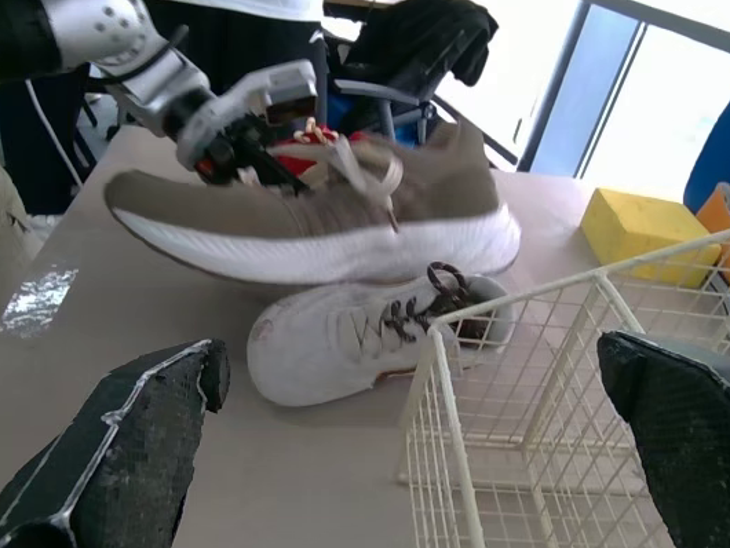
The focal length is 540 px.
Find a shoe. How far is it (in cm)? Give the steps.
Location: (394, 209)
Endpoints: (142, 240), (496, 195)
Span in the image = √((496 - 142)² + (240 - 195)²) = 357 px
Actual span ≈ 25.0 cm
Distance from the camera = focal length · actual span / span in the image = 540 · 25.0 / 357 = 37.8 cm
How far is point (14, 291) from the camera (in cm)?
41.2
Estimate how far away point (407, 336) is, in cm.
32.7
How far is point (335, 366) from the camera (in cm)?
33.4
